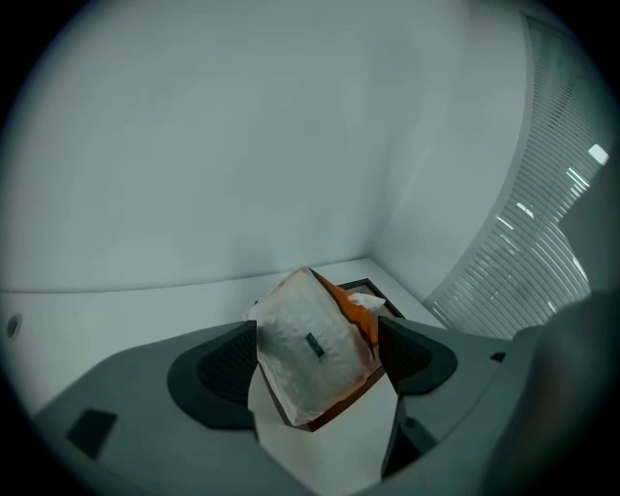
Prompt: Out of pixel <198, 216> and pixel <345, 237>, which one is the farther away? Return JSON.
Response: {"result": "pixel <345, 237>"}

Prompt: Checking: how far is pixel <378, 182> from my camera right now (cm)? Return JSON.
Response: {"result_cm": 40}

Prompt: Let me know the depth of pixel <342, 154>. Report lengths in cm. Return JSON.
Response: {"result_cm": 29}

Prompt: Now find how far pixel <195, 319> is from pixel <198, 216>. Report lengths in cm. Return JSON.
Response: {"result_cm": 20}

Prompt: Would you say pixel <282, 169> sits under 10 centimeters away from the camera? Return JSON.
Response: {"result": false}

